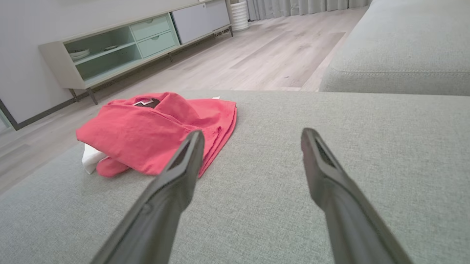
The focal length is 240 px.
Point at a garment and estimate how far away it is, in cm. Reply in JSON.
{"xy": [139, 134], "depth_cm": 31.2}
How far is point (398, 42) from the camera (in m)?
0.59
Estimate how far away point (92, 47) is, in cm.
186.8
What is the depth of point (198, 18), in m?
2.62
